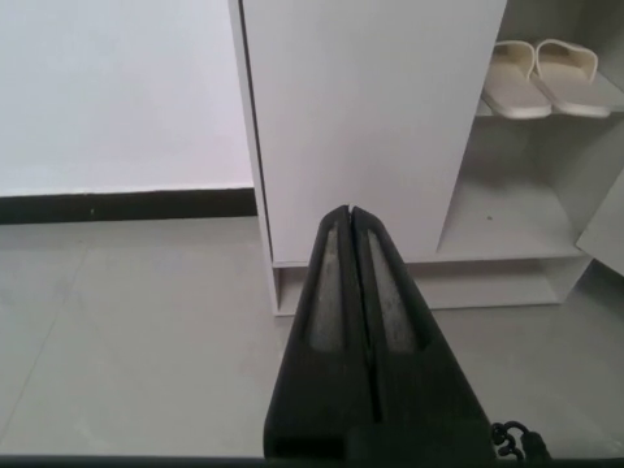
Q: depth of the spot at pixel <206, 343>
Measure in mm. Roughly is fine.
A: about 719 mm
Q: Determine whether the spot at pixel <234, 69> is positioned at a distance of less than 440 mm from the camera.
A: no
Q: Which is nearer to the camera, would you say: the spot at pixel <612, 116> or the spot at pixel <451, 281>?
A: the spot at pixel <612, 116>
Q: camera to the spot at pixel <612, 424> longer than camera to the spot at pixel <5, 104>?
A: no
